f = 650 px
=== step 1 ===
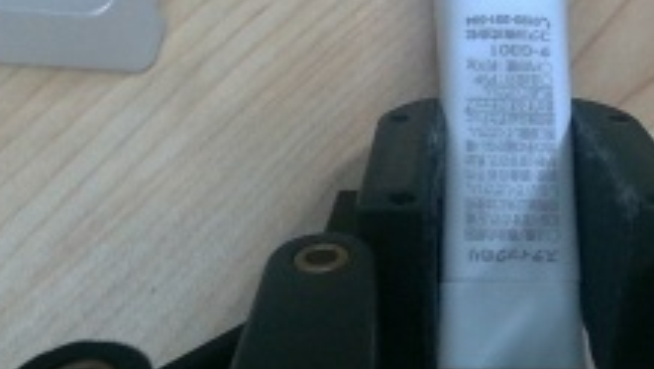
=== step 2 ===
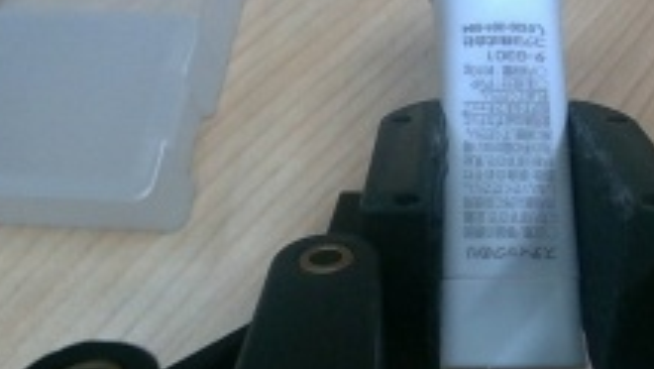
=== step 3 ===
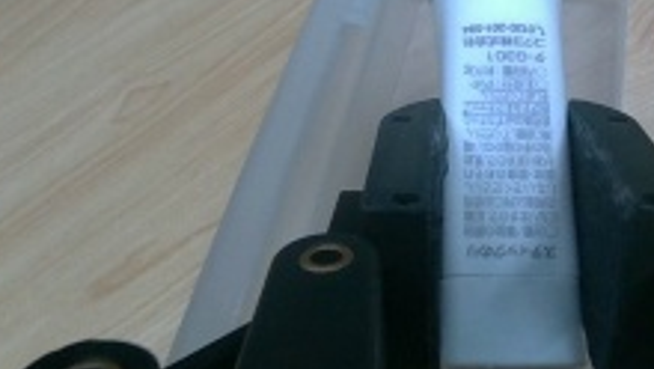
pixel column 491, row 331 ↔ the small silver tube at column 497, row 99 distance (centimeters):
3
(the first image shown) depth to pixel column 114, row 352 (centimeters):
7
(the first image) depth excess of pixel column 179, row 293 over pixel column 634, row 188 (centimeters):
4
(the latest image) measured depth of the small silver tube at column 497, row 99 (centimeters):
10
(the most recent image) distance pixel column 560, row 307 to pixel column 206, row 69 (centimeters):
17
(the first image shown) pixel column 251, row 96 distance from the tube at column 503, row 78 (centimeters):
5
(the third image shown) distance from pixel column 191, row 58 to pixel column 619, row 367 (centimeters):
19
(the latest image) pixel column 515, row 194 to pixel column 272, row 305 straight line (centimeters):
4
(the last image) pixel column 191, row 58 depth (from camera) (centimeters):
24
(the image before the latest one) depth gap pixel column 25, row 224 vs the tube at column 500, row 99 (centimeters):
7
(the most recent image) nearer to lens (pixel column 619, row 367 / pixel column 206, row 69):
pixel column 619, row 367
